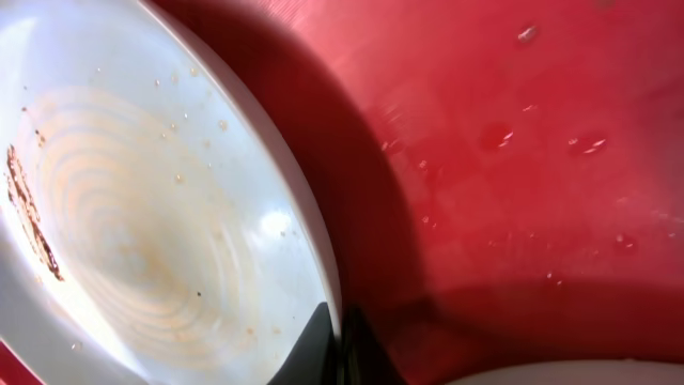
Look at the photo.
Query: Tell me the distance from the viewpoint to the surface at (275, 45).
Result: 7.8 cm.
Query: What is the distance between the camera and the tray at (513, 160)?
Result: 7.4 cm.
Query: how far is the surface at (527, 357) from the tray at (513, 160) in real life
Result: 5.2 cm.
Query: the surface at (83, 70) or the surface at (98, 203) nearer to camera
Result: The surface at (83, 70).
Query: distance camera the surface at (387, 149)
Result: 8.2 cm.
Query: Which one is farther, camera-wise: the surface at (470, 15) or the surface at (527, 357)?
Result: The surface at (527, 357).
